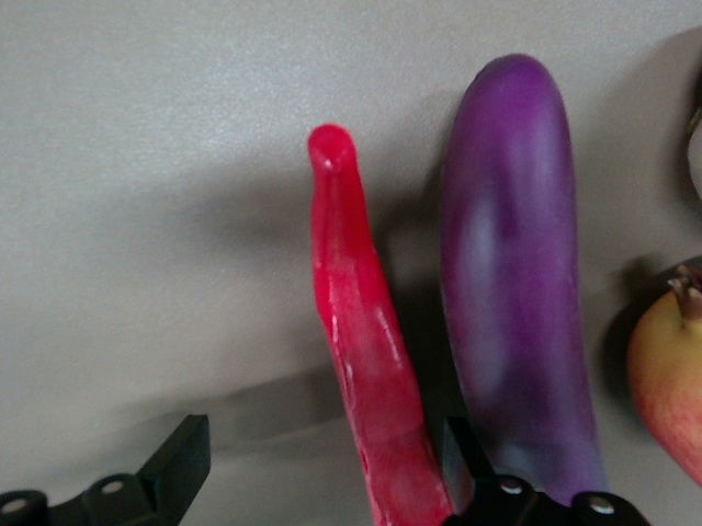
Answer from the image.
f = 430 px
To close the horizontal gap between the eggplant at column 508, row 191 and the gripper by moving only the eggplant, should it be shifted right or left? left
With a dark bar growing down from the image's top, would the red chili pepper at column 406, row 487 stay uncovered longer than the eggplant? yes
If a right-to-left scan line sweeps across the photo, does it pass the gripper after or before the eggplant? after
